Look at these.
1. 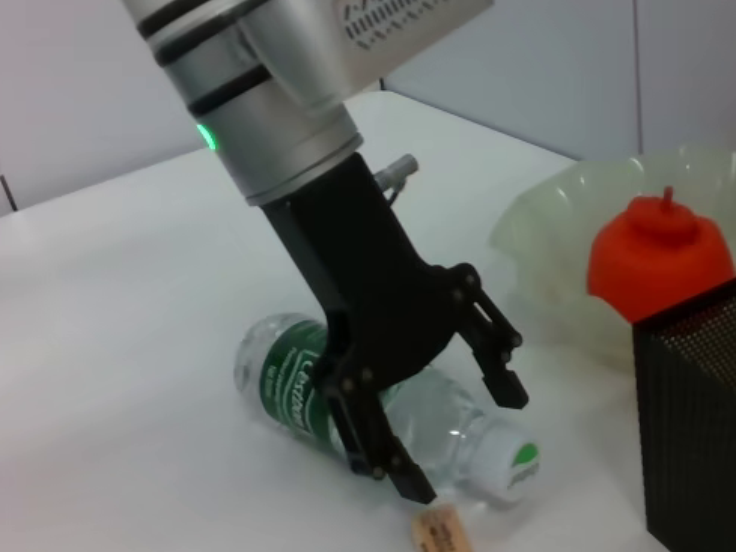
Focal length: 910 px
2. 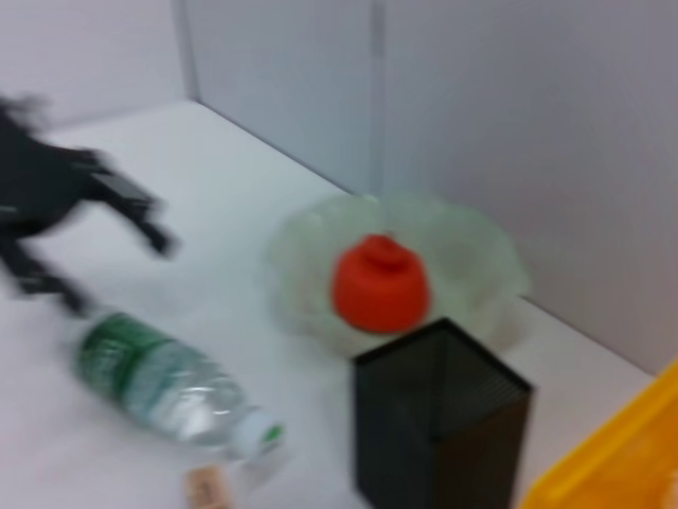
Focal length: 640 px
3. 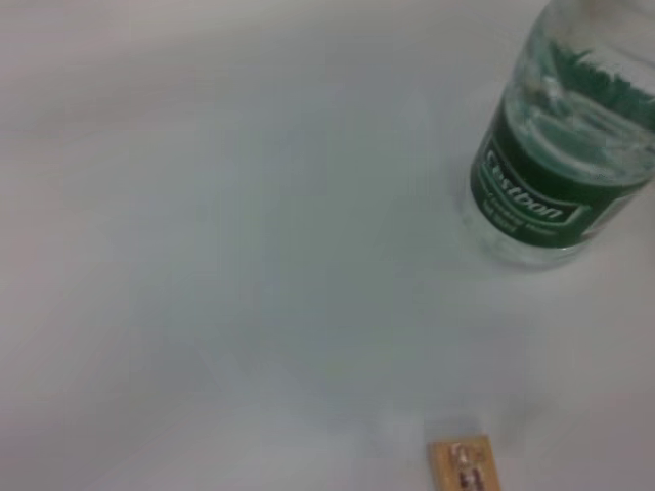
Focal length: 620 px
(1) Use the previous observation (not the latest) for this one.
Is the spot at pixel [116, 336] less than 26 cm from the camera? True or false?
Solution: false
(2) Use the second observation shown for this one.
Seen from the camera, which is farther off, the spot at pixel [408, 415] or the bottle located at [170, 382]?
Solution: the bottle located at [170, 382]
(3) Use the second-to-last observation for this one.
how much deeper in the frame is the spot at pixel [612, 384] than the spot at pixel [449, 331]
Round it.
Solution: roughly 11 cm
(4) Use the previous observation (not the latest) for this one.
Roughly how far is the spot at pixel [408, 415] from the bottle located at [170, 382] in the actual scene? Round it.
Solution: roughly 18 cm
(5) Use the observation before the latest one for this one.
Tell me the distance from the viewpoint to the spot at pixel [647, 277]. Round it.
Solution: roughly 47 cm
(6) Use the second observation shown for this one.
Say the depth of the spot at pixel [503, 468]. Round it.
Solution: roughly 36 cm
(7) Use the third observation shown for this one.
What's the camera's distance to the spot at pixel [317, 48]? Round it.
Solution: roughly 32 cm
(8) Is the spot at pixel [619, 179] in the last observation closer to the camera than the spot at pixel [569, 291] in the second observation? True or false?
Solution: true
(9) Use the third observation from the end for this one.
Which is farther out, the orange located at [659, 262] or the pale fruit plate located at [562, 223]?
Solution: the pale fruit plate
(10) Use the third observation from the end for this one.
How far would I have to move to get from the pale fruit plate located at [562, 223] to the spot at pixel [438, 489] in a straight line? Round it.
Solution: roughly 22 cm
